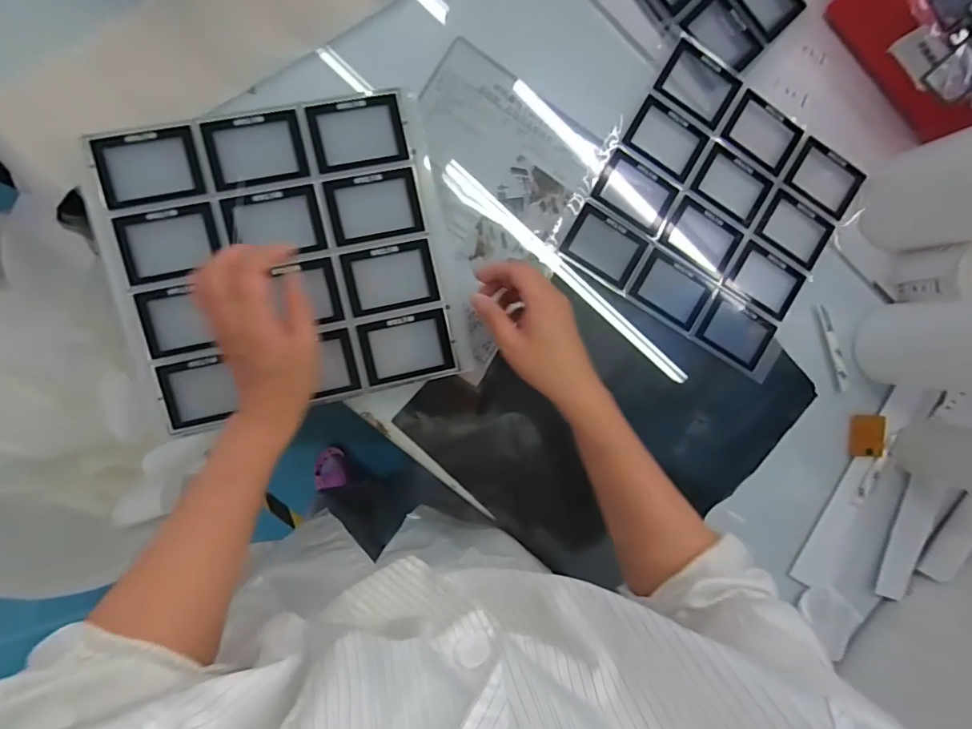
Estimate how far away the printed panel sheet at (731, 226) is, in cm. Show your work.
Opposite edges: (780, 111), (655, 318)
Real size ~ 27.3 cm
Size in the image = sqrt((780 - 655)**2 + (318 - 111)**2) = 242 px
Focal length ~ 470 px
Distance = focal length * real size / size in the image = 470 * 27.3 / 242 = 53.0 cm
